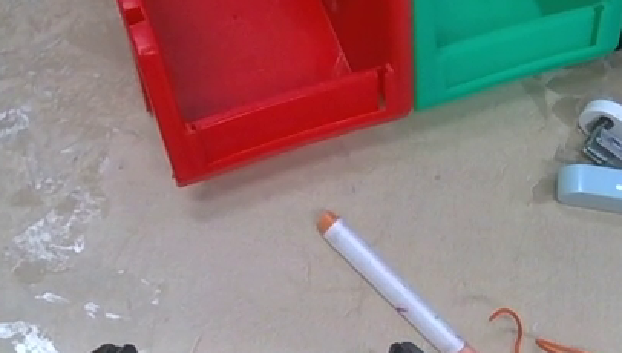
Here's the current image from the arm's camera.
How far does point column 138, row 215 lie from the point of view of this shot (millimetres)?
321 millimetres

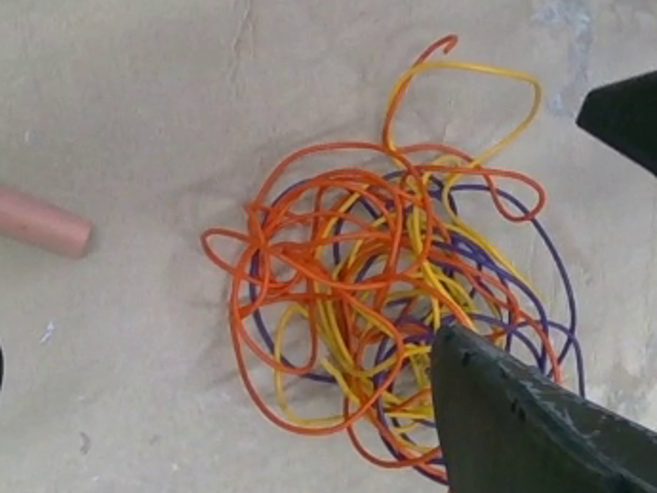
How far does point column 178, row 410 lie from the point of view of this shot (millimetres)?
264 millimetres

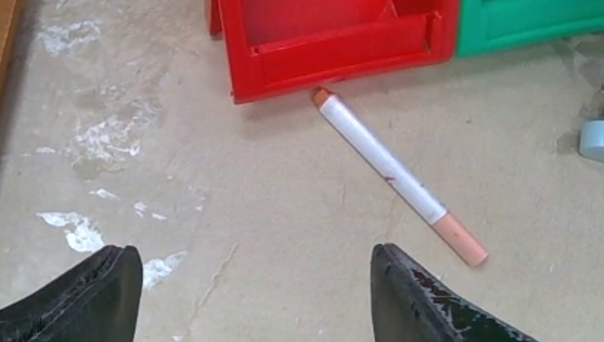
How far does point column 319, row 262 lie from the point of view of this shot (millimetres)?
329 millimetres

